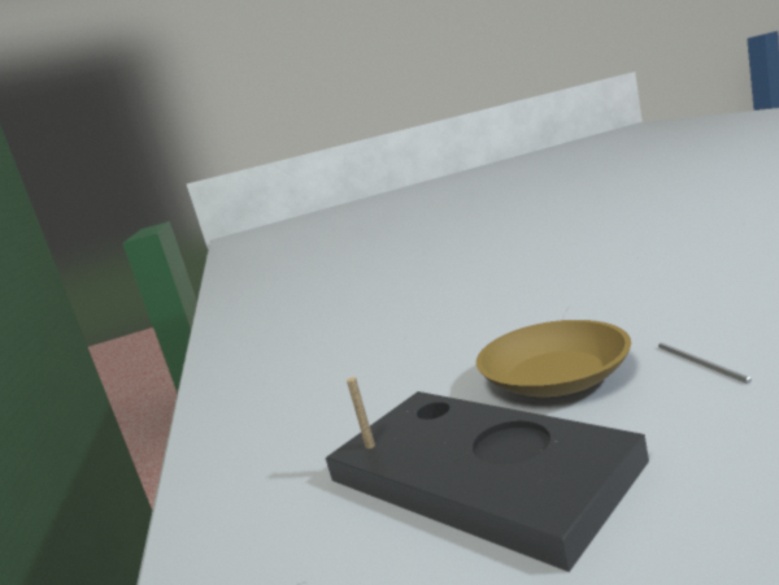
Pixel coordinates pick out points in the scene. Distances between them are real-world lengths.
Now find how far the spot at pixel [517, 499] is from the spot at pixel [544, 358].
about 13.1 cm
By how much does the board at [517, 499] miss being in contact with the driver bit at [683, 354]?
about 7.0 cm
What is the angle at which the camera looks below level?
about 15°
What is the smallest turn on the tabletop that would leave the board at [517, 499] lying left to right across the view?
about 45°
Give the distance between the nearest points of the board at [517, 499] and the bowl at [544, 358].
about 1.3 cm
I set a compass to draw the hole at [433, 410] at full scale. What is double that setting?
about 1.6 cm
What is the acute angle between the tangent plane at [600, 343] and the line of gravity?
about 48°
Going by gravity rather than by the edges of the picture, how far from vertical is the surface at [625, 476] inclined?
about 0°
